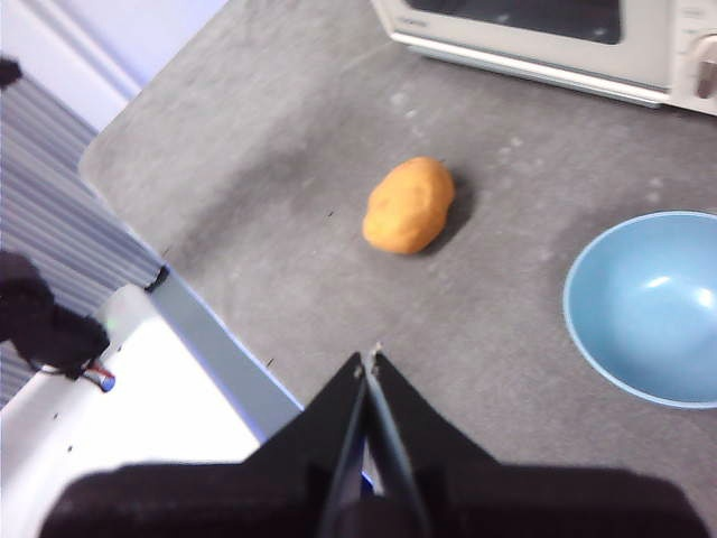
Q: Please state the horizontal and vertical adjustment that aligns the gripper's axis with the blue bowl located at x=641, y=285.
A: Go 19.0 centimeters right and 6.6 centimeters down.
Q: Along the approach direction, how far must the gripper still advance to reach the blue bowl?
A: 20.8 centimeters forward.
